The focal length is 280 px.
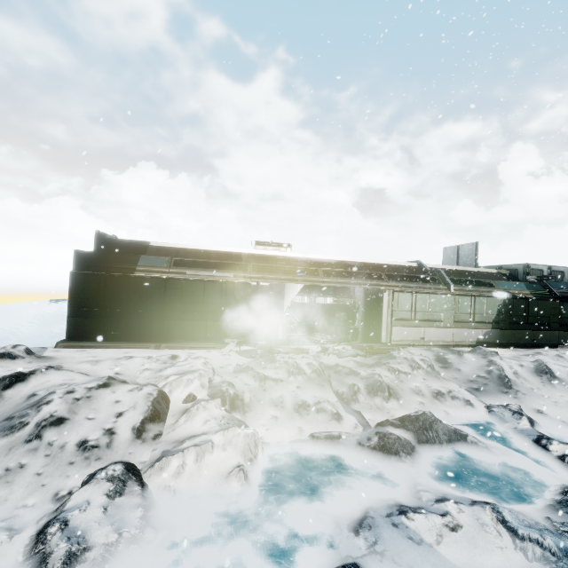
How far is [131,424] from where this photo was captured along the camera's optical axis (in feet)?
20.1

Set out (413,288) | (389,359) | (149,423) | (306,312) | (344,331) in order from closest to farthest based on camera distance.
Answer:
(149,423)
(389,359)
(413,288)
(344,331)
(306,312)

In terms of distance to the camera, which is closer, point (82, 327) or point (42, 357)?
point (42, 357)

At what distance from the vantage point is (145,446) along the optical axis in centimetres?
583

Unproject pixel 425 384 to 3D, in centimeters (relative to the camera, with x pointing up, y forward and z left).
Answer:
(-349, 984, -490)

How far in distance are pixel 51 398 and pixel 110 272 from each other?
22.0 ft

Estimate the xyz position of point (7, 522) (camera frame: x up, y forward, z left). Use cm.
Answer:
(-353, 420, 409)

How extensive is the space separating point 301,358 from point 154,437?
5395 millimetres

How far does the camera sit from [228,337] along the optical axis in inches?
494

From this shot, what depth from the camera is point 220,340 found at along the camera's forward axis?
12.5 meters

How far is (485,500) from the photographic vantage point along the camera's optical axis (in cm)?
546

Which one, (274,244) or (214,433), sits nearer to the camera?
(214,433)

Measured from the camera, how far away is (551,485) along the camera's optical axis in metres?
5.96

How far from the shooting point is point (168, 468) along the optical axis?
207 inches

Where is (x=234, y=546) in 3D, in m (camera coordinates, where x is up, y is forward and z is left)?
(-3.98, 4.31, 0.75)

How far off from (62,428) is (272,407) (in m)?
4.62

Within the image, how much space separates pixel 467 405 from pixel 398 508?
19.5 feet

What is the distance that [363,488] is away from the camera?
5629 millimetres

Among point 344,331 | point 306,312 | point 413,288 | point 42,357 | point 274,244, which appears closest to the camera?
point 42,357

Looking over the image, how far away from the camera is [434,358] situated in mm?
12914

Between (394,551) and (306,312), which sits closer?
(394,551)

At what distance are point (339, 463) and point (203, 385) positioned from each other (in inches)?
155

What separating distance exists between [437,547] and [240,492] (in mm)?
3198
